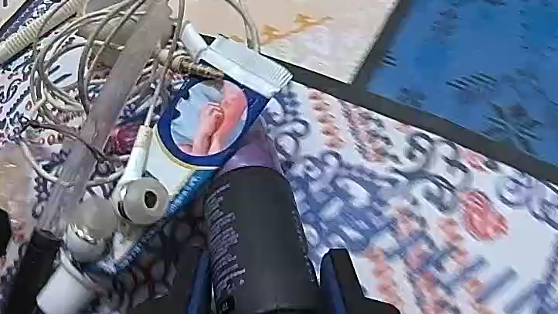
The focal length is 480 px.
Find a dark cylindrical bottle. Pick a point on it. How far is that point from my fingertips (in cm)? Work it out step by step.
Where the fingertips would meet: at (261, 279), depth ~ 12.9 cm
Dark cylindrical bottle: at (266, 292), depth ~ 9.9 cm
Ahead = object depth - fingertip depth = 9.9 - 12.9 = -3.0 cm
Right of the fingertips ~ 0.1 cm
Down from the fingertips ~ -0.5 cm
Distance = sqrt(ahead**2 + right**2 + down**2) = sqrt((-3.0)**2 + 0.1**2 + (-0.5)**2) = 3.0 cm
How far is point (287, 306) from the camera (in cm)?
9.7
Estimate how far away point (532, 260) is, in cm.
12.3
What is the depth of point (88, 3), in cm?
18.7
